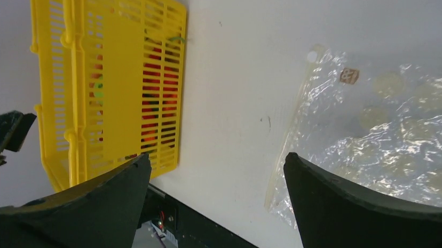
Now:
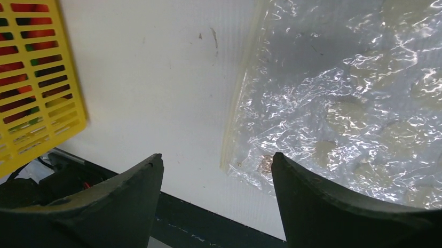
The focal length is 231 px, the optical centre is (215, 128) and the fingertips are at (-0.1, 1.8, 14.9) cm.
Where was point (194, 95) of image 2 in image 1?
[252, 153]
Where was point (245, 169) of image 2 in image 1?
[281, 209]
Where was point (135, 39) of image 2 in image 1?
[222, 117]
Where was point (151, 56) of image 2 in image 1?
[229, 128]
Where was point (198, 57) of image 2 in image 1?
[258, 131]
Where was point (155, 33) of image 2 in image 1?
[235, 115]
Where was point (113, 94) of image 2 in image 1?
[200, 148]
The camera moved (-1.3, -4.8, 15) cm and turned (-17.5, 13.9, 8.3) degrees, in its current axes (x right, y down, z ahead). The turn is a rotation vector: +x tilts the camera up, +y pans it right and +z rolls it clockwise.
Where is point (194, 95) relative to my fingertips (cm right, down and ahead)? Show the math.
In image 1: (252, 153)
Lens distortion: small
Corrected for the turn = (252, 153) rotated by (17.5, -13.9, -8.3) degrees = (194, 80)
Disparity in y = 80 - 95 = -15 px
Pixels from centre = 80 - 128 = -48 px
Depth = (focal length * move down - pixels from centre * move ahead) / disparity = (231 * (-4.8) - (-48) * 15) / (-15) = (-1108.8 - (-720)) / (-15) = -388.8 / (-15) = 25.9 cm
Right of the camera = (x - centre x) * depth / focal length = (194 - 215) * 25.9 / 231 = -2.4 cm
Down from the camera = (y - centre y) * depth / focal length = (95 - 128) * 25.9 / 231 = -3.7 cm
From the fingertips = (right, down, depth) - fingertips = (-2.4, -3.7, 25.9) - (-0.1, 1.8, 14.9) = (-2.3, -5.5, 11.0) cm
If I closed now, would that point be between the fingertips? no
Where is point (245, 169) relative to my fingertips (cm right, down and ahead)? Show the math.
In image 1: (281, 209)
Lens distortion: small
Corrected for the turn = (281, 209) rotated by (17.5, -13.9, -8.3) degrees = (226, 128)
Disparity in y = 128 - 169 = -41 px
Pixels from centre = 128 - 128 = 0 px
Depth = (focal length * move down - pixels from centre * move ahead) / disparity = (231 * (-4.8) - 0 * 15) / (-41) = (-1108.8 - 0) / (-41) = -1108.8 / (-41) = 27.0 cm
Right of the camera = (x - centre x) * depth / focal length = (245 - 215) * 27.0 / 231 = 3.5 cm
Down from the camera = (y - centre y) * depth / focal length = (169 - 128) * 27.0 / 231 = 4.8 cm
From the fingertips = (right, down, depth) - fingertips = (3.5, 4.8, 27.0) - (-0.1, 1.8, 14.9) = (3.6, 3.0, 12.1) cm
If I closed now, would that point be between the fingertips? no
